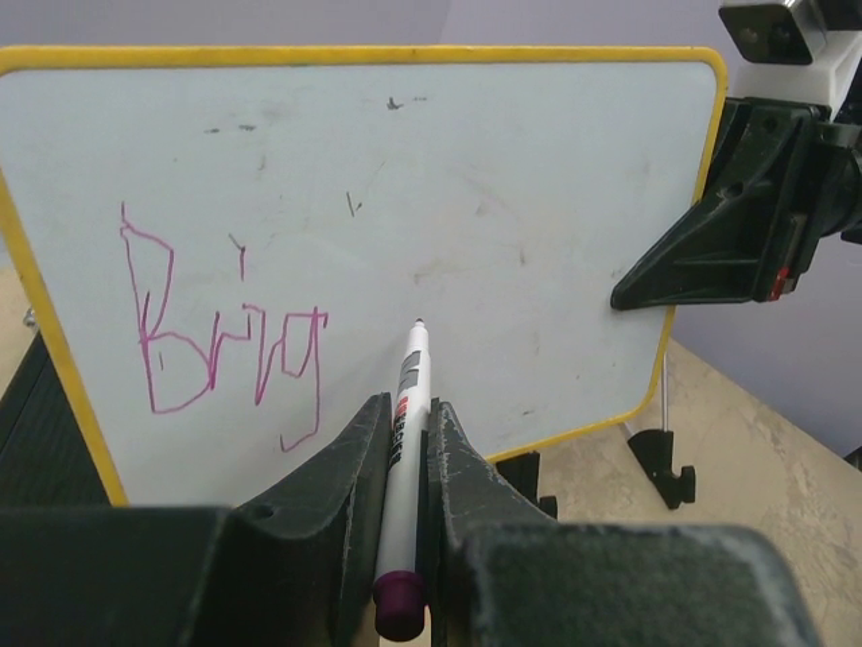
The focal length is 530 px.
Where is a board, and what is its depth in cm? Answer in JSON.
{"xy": [235, 221], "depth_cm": 18.8}
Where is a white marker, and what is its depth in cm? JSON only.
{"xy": [399, 587], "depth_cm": 8.4}
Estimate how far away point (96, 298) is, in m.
0.180
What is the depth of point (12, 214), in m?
0.160
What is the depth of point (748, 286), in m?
0.283
